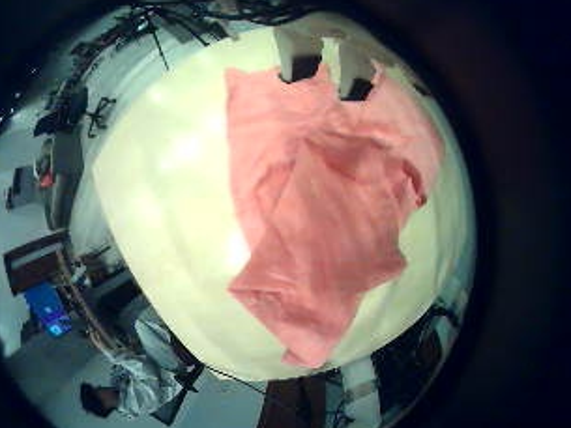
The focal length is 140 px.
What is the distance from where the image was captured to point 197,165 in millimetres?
163

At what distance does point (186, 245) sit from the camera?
0.565 feet

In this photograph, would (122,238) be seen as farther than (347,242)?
Yes

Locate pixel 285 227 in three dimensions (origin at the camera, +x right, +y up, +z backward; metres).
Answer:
(0.000, -0.011, -0.118)

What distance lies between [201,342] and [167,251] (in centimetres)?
24.7

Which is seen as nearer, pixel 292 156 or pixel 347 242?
pixel 347 242

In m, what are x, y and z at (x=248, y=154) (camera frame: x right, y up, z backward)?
(-0.038, 0.070, -0.155)

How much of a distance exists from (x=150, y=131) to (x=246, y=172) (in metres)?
0.195

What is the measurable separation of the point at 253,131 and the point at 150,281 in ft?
1.089

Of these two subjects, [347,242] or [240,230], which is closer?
[347,242]

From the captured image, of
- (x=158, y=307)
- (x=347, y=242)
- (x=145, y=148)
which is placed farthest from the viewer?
(x=158, y=307)

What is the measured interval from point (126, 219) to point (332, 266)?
341 millimetres

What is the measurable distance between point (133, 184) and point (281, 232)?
26.9 centimetres

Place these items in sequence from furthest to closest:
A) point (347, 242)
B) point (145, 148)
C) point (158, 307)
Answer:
1. point (158, 307)
2. point (145, 148)
3. point (347, 242)

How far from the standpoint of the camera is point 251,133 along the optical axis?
0.154 meters

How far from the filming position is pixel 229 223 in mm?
176

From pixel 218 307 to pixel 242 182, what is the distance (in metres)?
0.212

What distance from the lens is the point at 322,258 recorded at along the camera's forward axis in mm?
103

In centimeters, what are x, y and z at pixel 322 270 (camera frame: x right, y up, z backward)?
(2.9, -3.8, -10.0)

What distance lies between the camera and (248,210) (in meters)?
0.164

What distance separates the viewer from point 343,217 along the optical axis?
0.110 m

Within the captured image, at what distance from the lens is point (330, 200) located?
0.370 ft

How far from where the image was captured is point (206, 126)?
15.9 cm
